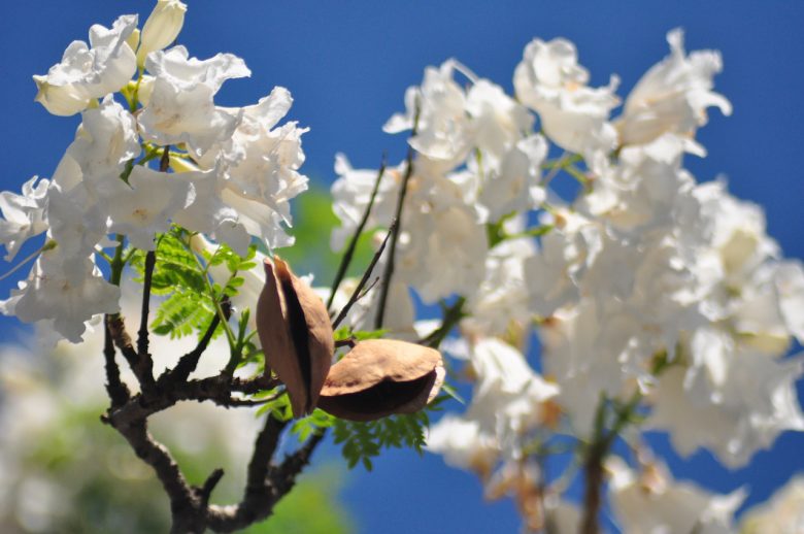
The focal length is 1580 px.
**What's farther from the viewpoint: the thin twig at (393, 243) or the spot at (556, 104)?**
spot at (556, 104)

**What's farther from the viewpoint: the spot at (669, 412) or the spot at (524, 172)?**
spot at (669, 412)

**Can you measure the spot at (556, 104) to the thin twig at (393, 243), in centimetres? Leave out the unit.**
17.5

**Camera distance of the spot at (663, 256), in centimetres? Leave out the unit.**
73.7

